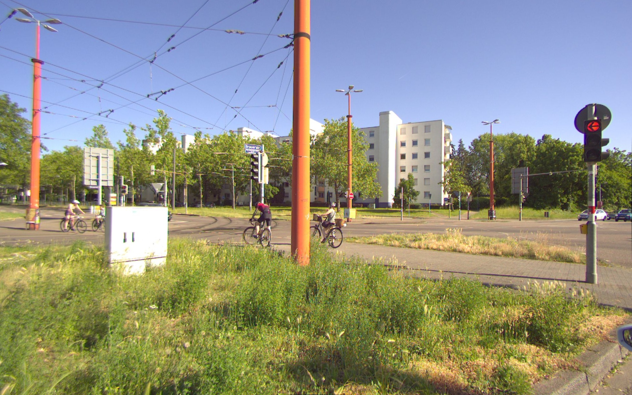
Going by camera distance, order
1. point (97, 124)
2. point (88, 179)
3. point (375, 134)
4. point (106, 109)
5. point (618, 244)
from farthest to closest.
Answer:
point (375, 134), point (97, 124), point (88, 179), point (106, 109), point (618, 244)

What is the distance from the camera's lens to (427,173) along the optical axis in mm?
70475

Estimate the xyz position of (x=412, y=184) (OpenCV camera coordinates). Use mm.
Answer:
(20846, -3349, 71930)

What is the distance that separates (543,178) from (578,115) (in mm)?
60688

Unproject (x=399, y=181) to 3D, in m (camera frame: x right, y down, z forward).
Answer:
(15.18, -3.29, 60.45)

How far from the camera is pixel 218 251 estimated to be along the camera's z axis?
306 inches

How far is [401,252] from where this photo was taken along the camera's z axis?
33.0 ft

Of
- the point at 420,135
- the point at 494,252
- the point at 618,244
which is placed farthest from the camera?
the point at 420,135

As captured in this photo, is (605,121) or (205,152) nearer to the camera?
(605,121)

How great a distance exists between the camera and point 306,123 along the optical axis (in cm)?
778

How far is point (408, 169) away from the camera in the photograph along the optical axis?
72428 mm

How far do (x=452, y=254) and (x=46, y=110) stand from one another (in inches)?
974

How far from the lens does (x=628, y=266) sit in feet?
26.7

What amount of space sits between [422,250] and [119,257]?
847cm

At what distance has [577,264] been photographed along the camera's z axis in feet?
27.0

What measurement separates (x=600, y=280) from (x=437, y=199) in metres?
66.0

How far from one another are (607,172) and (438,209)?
3403 centimetres

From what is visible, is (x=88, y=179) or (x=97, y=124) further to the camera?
(x=97, y=124)

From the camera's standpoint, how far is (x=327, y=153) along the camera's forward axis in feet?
172

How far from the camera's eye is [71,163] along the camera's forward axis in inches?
2507

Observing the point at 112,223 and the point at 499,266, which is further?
the point at 499,266

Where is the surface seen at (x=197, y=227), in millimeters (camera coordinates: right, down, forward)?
(-8067, 1752, 21673)

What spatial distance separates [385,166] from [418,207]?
542 inches
